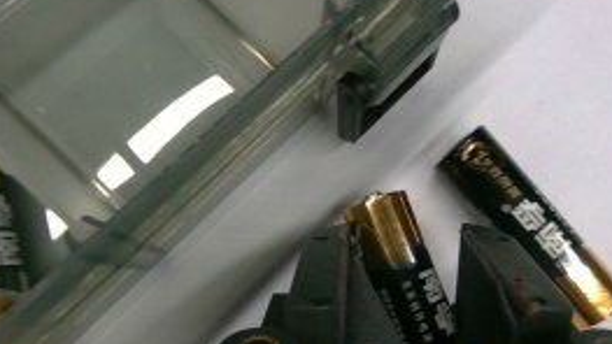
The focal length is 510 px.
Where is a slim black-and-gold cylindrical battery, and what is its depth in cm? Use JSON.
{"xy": [494, 184], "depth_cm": 10.5}
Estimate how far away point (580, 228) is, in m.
0.121
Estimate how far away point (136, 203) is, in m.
0.067
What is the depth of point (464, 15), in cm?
12.3
